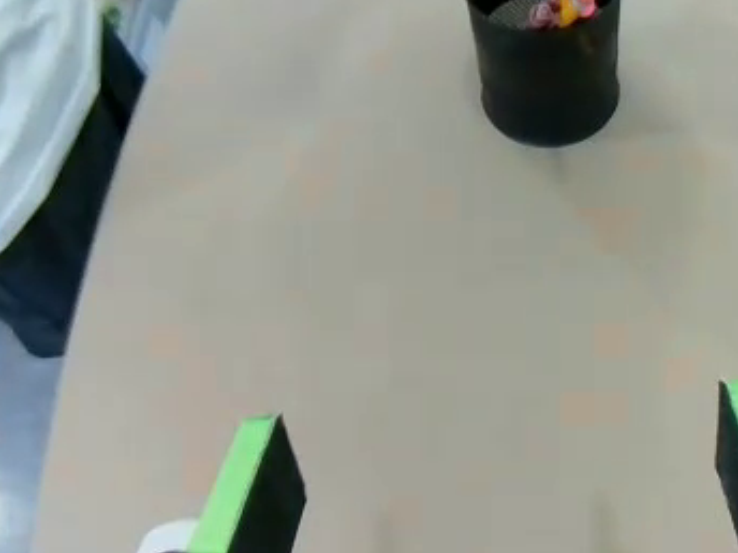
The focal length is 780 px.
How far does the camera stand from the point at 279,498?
14.5cm

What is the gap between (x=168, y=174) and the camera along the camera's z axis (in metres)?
0.488

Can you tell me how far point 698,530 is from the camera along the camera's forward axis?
1.075 feet

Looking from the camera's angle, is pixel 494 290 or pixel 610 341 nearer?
pixel 610 341

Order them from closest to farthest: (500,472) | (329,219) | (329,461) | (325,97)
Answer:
1. (500,472)
2. (329,461)
3. (329,219)
4. (325,97)

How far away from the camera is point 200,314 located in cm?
44.1

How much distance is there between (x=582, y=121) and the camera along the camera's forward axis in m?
0.411

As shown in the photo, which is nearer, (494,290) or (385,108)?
(494,290)

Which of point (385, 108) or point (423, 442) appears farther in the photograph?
point (385, 108)

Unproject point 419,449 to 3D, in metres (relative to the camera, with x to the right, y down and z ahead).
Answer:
(0.023, 0.086, 0.379)

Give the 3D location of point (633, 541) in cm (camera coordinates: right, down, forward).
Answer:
(11.9, 12.6, 33.5)

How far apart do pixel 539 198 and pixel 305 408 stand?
170 mm

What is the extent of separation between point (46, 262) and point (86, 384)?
310 millimetres

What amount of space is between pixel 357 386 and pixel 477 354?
0.210ft

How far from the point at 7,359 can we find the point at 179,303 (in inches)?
55.29

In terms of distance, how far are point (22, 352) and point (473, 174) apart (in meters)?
1.488

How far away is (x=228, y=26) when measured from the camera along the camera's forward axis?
53.1cm

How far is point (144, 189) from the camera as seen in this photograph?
1.599 feet

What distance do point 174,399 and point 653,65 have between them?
341 mm

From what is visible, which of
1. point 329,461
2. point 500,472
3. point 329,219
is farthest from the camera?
point 329,219

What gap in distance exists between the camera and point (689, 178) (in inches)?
15.74

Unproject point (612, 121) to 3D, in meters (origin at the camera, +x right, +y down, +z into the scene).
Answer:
(0.139, -0.089, 0.426)

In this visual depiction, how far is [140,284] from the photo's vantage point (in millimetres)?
460
